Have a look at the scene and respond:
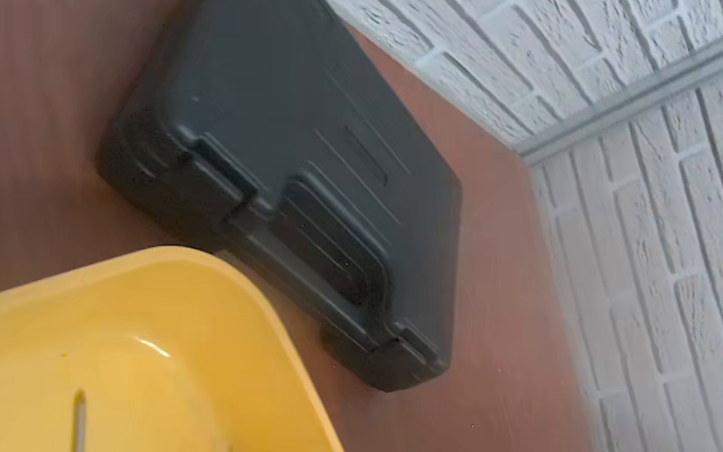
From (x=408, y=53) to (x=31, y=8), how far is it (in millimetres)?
428

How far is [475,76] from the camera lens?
75.8cm

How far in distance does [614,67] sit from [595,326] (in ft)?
1.064

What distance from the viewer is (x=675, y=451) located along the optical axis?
27.52 inches

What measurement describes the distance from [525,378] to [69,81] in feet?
1.613

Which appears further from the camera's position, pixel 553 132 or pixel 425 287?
pixel 553 132

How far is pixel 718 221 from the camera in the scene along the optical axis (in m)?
0.731

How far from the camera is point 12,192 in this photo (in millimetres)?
291

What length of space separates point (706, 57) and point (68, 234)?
775mm

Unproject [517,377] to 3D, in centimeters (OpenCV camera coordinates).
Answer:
(17.3, 15.6, 61.5)

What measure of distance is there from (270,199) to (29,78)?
4.68 inches

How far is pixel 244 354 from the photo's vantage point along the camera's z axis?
0.294 m

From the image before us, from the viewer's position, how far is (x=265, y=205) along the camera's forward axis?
314 millimetres

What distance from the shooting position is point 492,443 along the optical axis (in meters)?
0.523

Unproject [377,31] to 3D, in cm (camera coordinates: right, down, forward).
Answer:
(2.4, -18.2, 67.1)

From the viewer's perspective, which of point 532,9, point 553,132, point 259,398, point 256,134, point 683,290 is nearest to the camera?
point 259,398

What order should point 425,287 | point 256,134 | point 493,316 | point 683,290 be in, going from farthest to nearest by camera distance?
point 683,290, point 493,316, point 425,287, point 256,134

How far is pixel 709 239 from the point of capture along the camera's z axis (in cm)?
73.2

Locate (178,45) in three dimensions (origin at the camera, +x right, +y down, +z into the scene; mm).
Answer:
(-83, -76, 323)

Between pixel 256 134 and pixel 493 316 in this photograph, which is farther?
pixel 493 316

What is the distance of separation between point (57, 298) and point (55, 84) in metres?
0.147

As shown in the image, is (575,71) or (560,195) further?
(560,195)

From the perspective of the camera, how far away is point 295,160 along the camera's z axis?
1.117ft
